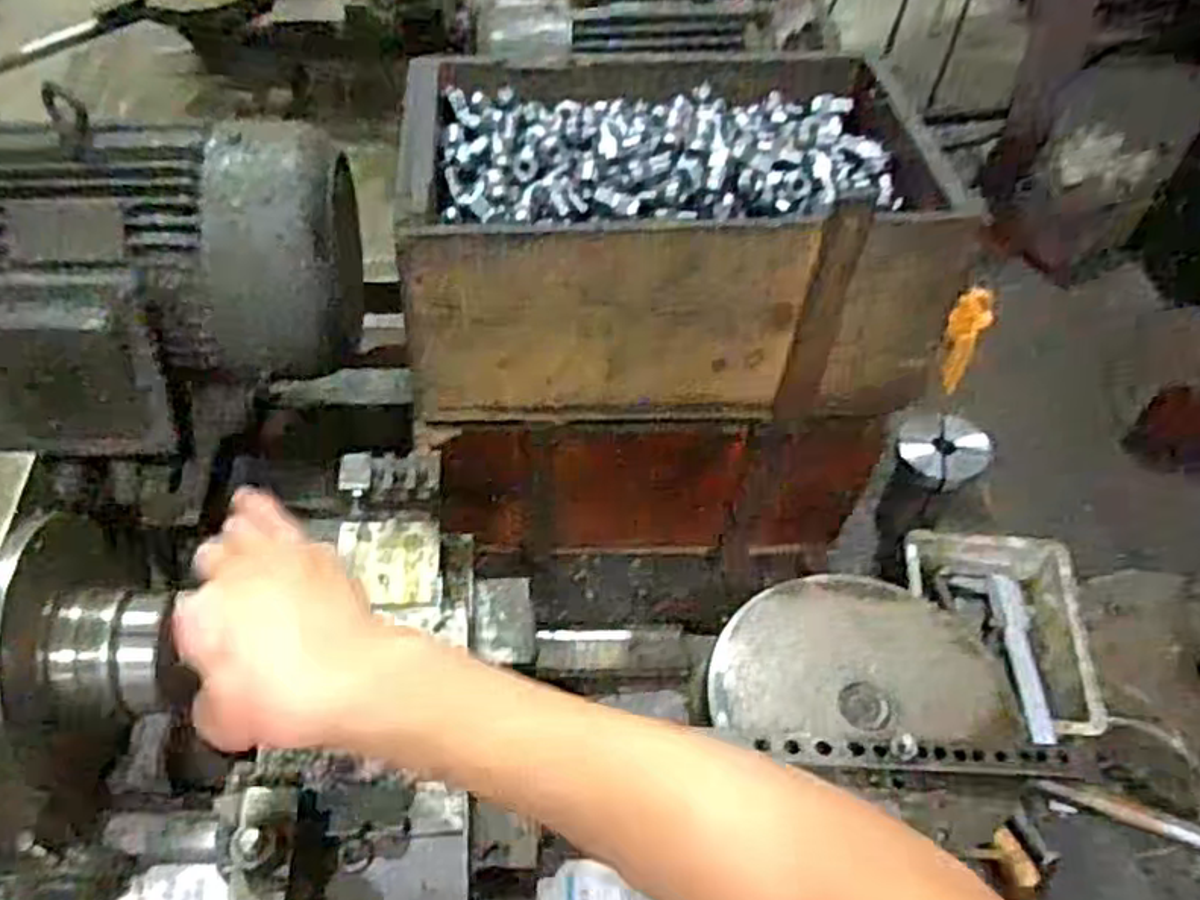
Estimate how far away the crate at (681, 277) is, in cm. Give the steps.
Endpoints: (397, 240), (984, 240)
Real size ≈ 42.0 cm
Apparent size = 984 - 397 = 587 px
Focal length ≈ 900 px
Distance = focal length × real size / apparent size = 900 × 42.0 / 587 = 64.4 cm
